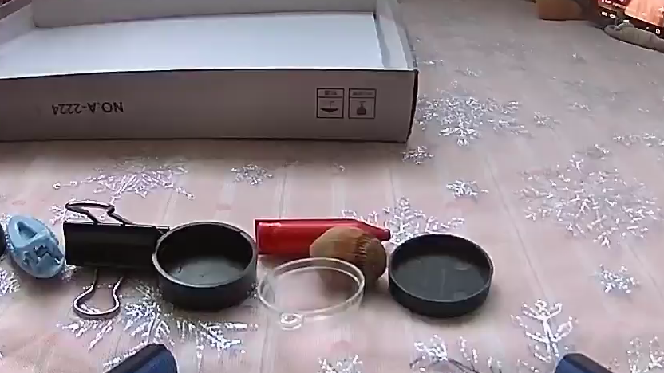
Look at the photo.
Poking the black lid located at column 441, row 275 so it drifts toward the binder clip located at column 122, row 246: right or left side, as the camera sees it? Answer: right
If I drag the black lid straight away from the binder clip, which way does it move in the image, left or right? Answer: right
